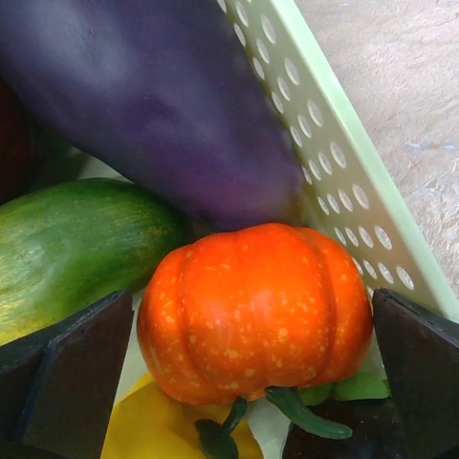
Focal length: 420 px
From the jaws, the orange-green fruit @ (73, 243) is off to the left as seen in the photo.
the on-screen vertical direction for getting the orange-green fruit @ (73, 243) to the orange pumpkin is down
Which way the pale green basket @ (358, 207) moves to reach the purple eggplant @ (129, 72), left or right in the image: left.
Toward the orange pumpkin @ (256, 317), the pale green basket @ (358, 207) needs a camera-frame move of 34 millimetres left, 32 millimetres down and 24 millimetres back.
